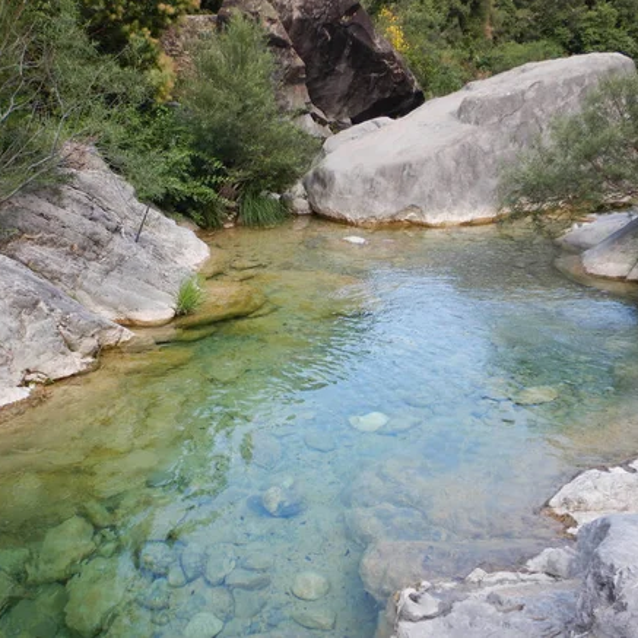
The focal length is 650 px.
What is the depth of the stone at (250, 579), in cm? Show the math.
Opposite edges: (225, 577), (269, 583)
Real size ≈ 29.2 cm
Size in the image = √((269 − 225)² + (583 − 577)²) = 44 px
Depth = focal length × real size ÷ size in the image = 650 × 29.2 ÷ 44 = 431.4 cm
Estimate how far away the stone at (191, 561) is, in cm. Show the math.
Opposite edges: (193, 543), (193, 580)
Real size ≈ 25.6 cm
Size in the image = 580 − 543 = 37 px
Depth = focal length × real size ÷ size in the image = 650 × 25.6 ÷ 37 = 449.7 cm
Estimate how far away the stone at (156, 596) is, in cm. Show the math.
Opposite edges: (138, 597), (170, 597)
Real size ≈ 20.5 cm
Size in the image = 170 − 138 = 32 px
Depth = focal length × real size ÷ size in the image = 650 × 20.5 ÷ 32 = 416.4 cm
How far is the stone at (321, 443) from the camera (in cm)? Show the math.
Opposite edges: (304, 438), (335, 445)
Real size ≈ 30.0 cm
Size in the image = √((335 − 304)² + (445 − 438)²) = 32 px
Depth = focal length × real size ÷ size in the image = 650 × 30.0 ÷ 32 = 609.4 cm
